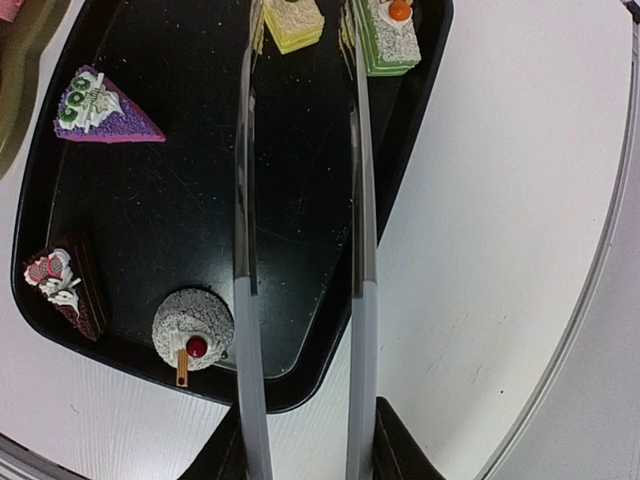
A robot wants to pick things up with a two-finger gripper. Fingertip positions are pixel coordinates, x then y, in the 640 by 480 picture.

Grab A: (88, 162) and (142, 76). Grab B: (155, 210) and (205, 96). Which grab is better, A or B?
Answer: A

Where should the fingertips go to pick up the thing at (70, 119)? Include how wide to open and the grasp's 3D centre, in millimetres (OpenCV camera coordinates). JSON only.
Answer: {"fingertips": [[95, 161], [141, 76]], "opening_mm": 63, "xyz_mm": [-126, -79, 188]}

